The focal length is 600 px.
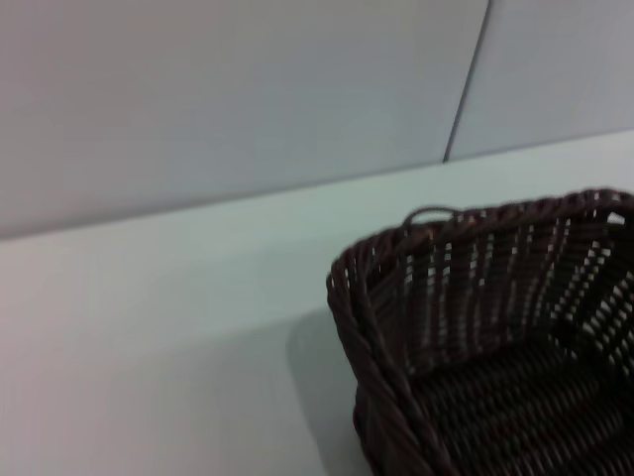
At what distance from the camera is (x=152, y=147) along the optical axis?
0.531m

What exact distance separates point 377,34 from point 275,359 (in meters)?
0.288

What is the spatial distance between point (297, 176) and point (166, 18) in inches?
8.10

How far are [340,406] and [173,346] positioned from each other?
13.8 centimetres

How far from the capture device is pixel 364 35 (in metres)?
0.518

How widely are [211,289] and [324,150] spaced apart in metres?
0.181

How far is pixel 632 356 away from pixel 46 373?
17.11 inches

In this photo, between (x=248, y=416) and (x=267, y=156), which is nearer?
(x=248, y=416)

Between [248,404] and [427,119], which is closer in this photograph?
[248,404]

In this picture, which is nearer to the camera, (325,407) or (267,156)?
(325,407)

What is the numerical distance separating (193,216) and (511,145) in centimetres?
35.9

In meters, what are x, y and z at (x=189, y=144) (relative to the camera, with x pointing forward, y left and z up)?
(0.541, 0.108, 0.086)

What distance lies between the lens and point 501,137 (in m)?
0.663

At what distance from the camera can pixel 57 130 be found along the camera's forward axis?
0.493m

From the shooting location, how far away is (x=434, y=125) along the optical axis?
2.033 ft

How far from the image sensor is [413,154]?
0.639m

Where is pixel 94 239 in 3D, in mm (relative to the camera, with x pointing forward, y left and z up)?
(559, 198, 1)

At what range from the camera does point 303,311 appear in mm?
503

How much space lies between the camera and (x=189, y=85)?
0.500 m

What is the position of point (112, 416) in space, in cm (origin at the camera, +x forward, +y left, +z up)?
(42.7, 13.9, -12.4)

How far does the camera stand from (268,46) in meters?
0.497
